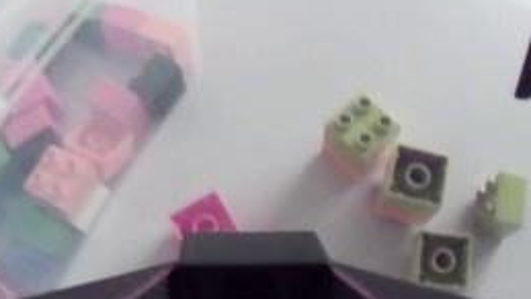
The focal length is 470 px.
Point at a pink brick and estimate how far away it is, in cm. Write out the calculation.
Location: (201, 216)
Opposite edges: (170, 217), (227, 211)
Size in pixels = sqrt((227 - 170)^2 + (217 - 211)^2) = 57 px
True size ≈ 3.2 cm
Distance = focal length * true size / size in pixels = 470 * 3.2 / 57 = 26.4 cm
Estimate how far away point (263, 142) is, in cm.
29.7
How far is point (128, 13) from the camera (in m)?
0.203
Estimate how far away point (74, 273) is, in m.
0.268
